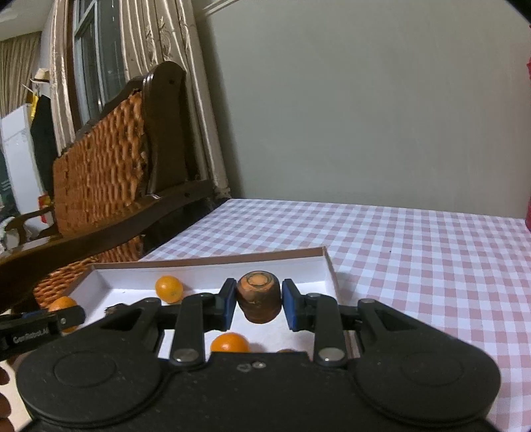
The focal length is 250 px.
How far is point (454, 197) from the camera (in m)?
0.363
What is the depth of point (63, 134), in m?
1.289
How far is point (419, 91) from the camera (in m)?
0.329
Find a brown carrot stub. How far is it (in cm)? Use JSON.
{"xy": [259, 301], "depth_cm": 13.0}
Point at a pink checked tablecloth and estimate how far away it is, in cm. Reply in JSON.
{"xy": [415, 253], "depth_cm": 28.1}
